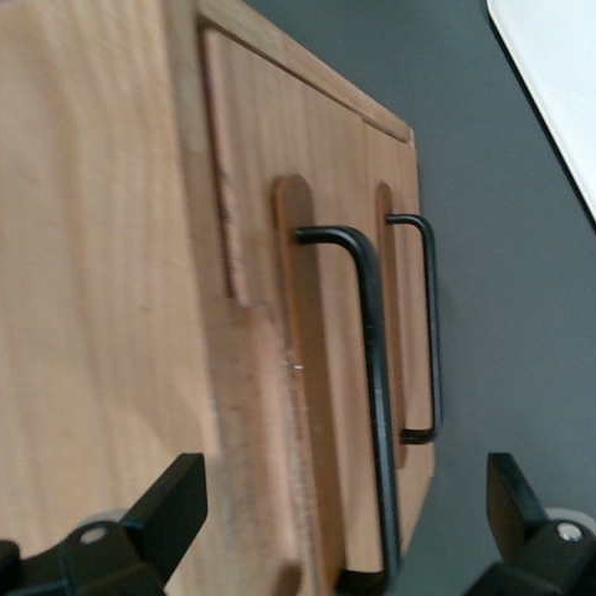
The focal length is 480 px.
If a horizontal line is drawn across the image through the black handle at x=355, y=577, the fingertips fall above it.
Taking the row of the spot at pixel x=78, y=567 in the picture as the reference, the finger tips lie above it.
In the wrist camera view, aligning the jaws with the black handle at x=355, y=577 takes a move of 0.3 centimetres to the right and 8.2 centimetres down.
